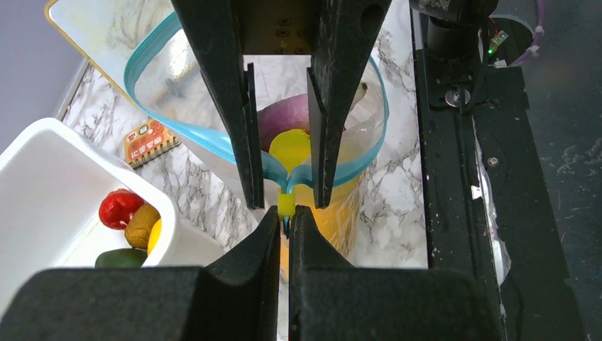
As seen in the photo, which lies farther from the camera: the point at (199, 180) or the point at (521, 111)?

point at (199, 180)

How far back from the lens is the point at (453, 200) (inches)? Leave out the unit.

14.0

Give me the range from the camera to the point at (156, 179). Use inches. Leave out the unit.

19.7

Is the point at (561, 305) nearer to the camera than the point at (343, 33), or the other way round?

point at (343, 33)

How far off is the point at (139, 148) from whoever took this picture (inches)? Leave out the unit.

20.7

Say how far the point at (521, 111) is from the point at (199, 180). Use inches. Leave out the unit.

17.6

